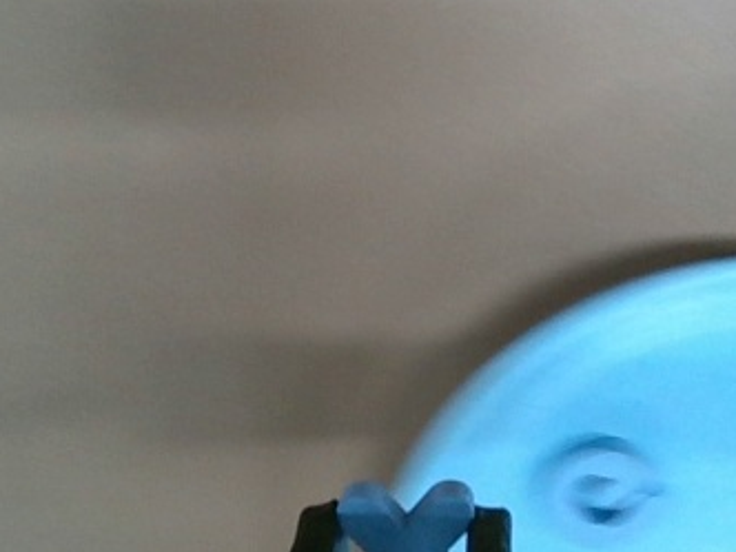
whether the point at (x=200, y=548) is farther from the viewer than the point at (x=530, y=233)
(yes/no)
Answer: yes
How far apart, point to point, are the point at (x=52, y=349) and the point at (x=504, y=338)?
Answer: approximately 12.3 centimeters
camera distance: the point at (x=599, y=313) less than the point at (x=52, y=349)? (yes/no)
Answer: yes
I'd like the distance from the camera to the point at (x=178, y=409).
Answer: approximately 24.6 centimeters
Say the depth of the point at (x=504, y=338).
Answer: approximately 22.9 centimeters
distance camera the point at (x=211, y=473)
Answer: approximately 25.2 centimeters
